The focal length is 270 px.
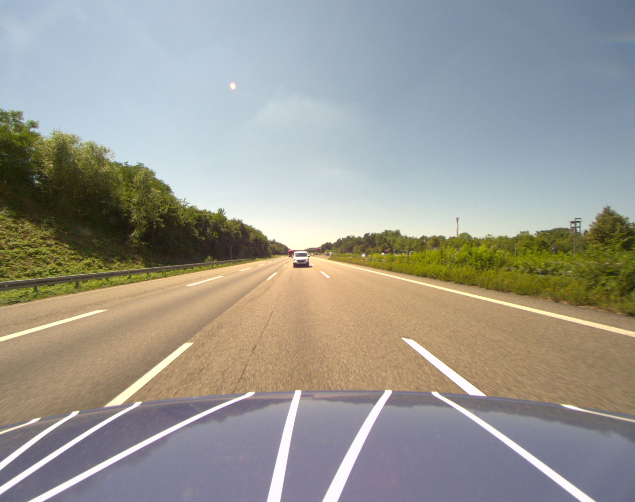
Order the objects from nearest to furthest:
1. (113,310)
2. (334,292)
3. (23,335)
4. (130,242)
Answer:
(23,335) → (113,310) → (334,292) → (130,242)

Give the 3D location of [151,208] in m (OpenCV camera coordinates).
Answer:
(-16.85, -4.22, 25.64)

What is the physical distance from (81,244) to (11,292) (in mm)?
12434

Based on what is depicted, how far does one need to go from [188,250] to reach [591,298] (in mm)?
35376

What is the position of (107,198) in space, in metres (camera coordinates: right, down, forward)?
(-20.45, -5.09, 24.43)

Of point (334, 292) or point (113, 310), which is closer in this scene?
point (113, 310)

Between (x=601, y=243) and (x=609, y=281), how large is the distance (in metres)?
51.8

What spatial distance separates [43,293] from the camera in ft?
33.2

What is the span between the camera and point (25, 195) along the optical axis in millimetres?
19296

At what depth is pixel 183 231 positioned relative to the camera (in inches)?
1327

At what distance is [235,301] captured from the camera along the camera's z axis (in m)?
9.21

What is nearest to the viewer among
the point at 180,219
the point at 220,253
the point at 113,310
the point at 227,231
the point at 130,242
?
the point at 113,310

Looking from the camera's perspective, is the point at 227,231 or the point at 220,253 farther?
the point at 227,231

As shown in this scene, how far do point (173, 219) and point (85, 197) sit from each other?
25.8 ft

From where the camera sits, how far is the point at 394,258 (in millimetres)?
24072

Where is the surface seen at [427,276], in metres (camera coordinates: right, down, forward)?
(5.86, 1.41, 14.98)

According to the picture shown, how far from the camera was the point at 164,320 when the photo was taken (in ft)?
21.9

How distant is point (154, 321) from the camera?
655 cm

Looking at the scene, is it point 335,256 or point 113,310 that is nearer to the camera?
point 113,310

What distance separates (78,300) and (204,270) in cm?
1699

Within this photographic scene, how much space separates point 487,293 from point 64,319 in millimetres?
13472

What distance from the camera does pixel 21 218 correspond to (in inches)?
681

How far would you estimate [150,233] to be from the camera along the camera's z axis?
90.8 feet
